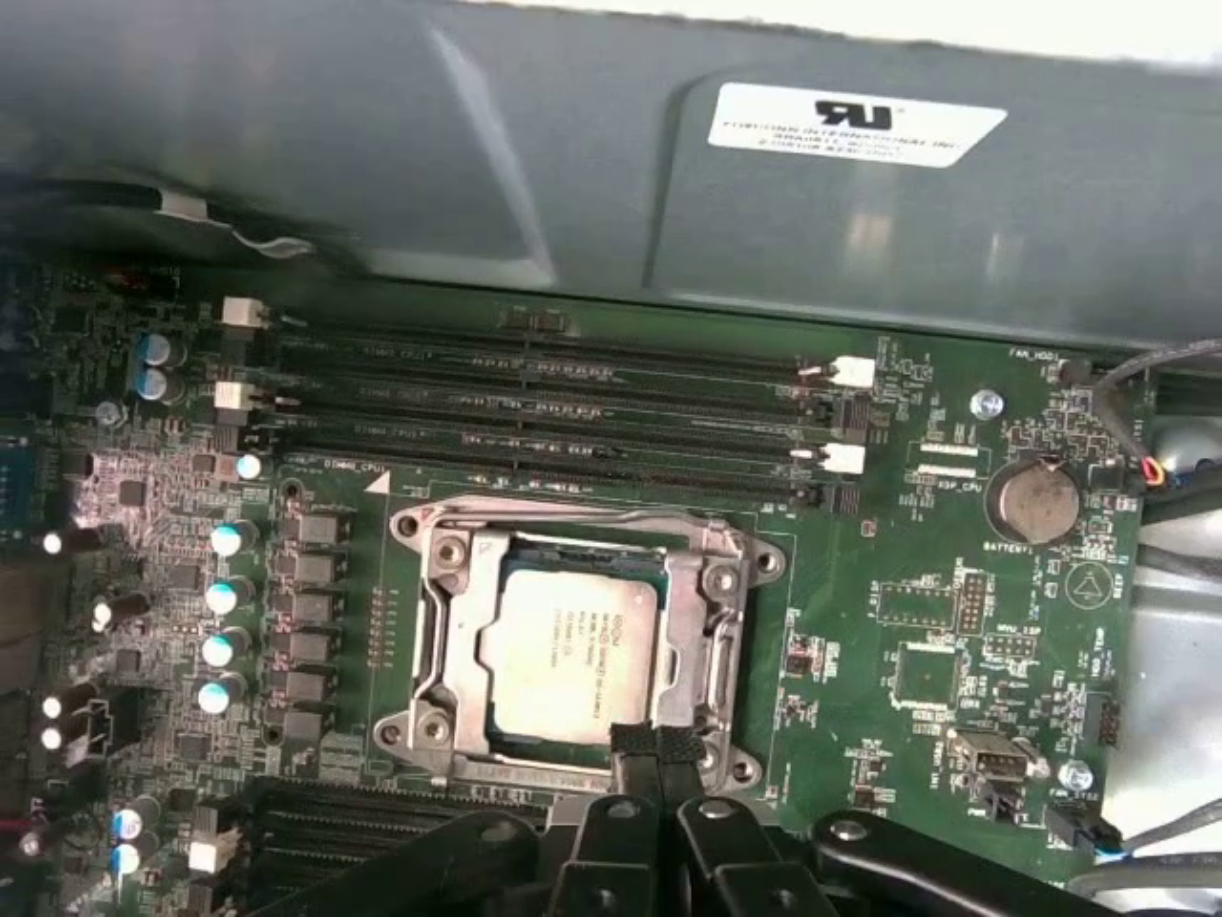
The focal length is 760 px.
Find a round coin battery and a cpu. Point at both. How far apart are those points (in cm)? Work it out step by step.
Round coin battery: pixel (1045, 501), depth ≈ 19.2 cm
Cpu: pixel (569, 648), depth ≈ 19.4 cm
Difference across the image ≈ 12.8 cm
Depth difference = 19.4 - 19.2 = 0.2 cm
Total distance = √(difference across the image² + depth difference²) = √(12.8² + 0.2²) = 12.8 cm
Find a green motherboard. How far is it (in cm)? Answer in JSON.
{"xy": [917, 669], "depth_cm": 20.1}
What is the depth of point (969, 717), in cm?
20.2
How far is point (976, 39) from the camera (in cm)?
6.6
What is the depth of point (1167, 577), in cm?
21.3
